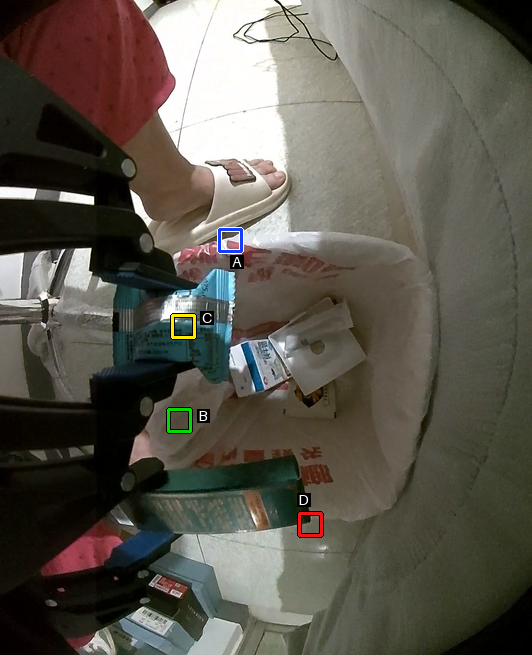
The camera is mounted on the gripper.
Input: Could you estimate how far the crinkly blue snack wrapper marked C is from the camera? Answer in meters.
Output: 0.095 m.
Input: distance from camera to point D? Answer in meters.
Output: 0.391 m.
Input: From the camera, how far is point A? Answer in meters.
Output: 0.166 m.
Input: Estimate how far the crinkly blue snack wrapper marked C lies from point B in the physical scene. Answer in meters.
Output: 0.147 m.
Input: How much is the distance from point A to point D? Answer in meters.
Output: 0.538 m.
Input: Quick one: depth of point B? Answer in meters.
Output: 0.207 m.
